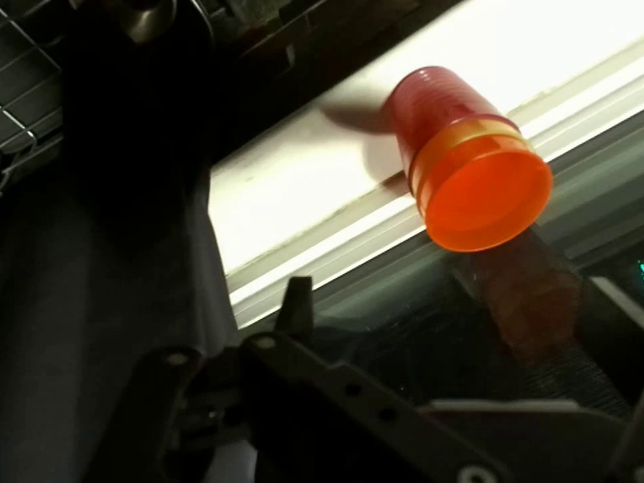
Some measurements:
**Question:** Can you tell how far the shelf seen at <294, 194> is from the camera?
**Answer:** 0.407 m

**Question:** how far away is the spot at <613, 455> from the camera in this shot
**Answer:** 0.072 m

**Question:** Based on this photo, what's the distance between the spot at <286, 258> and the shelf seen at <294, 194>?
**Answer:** 0.060 m

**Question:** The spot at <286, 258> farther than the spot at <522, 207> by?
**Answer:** 0.145 m

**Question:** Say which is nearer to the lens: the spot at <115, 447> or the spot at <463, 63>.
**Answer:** the spot at <115, 447>

